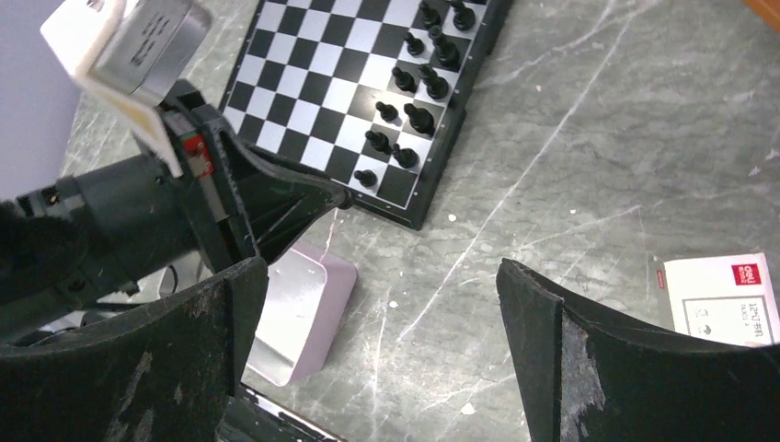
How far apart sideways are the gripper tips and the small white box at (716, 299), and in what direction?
Right: 20.2 cm.
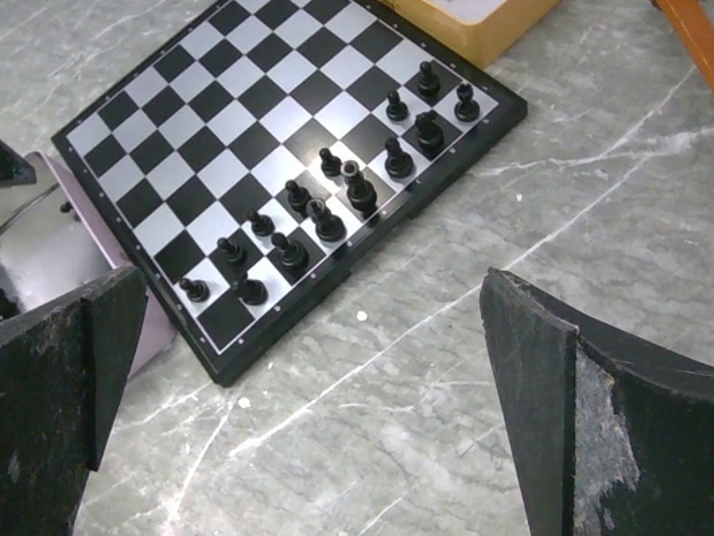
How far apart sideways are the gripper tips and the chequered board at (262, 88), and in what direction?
Left: 5.3 cm.
